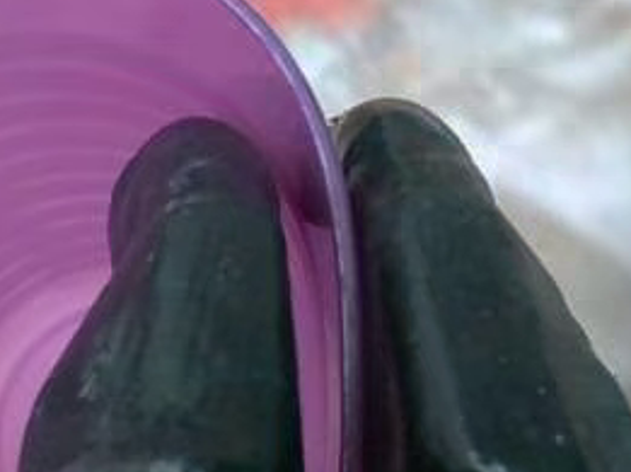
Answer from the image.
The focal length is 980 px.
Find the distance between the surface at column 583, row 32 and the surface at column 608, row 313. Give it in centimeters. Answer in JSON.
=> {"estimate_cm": 10.3}
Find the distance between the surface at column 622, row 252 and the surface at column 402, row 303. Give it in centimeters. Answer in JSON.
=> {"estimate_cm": 17.1}
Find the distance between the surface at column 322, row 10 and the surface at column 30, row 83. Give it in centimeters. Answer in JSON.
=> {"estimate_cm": 19.3}
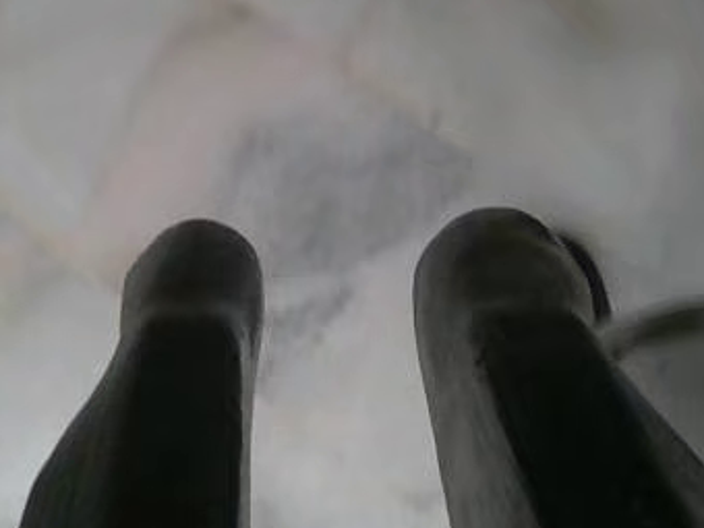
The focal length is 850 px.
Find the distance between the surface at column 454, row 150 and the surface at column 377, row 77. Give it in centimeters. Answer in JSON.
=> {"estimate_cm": 7.2}
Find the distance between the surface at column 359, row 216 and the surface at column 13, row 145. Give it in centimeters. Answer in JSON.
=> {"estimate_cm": 26.3}
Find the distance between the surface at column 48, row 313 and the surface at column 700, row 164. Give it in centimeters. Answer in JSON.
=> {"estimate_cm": 47.1}
